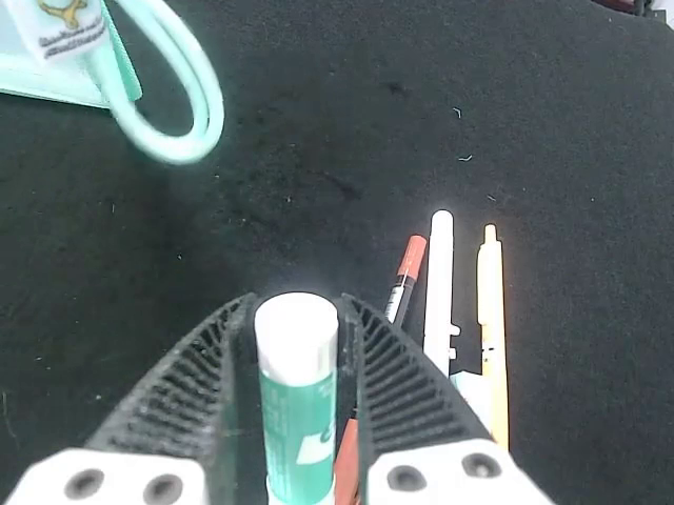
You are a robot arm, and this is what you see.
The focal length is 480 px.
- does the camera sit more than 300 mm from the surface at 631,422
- nope
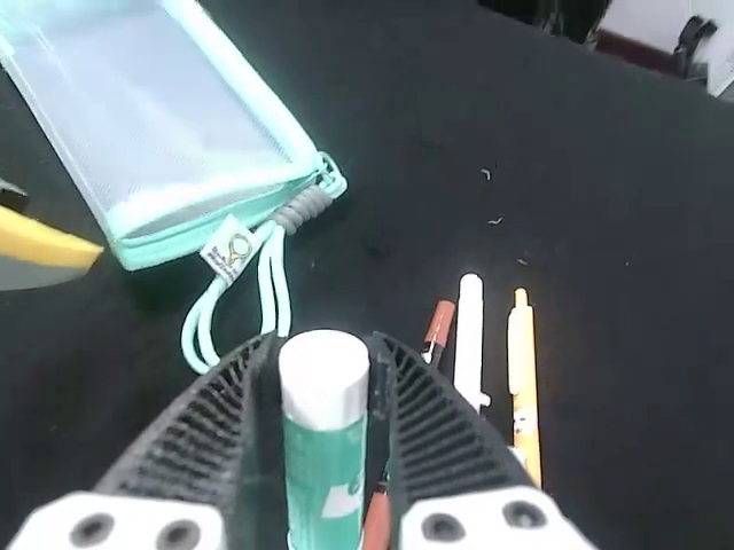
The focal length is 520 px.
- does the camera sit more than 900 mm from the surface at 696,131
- nope
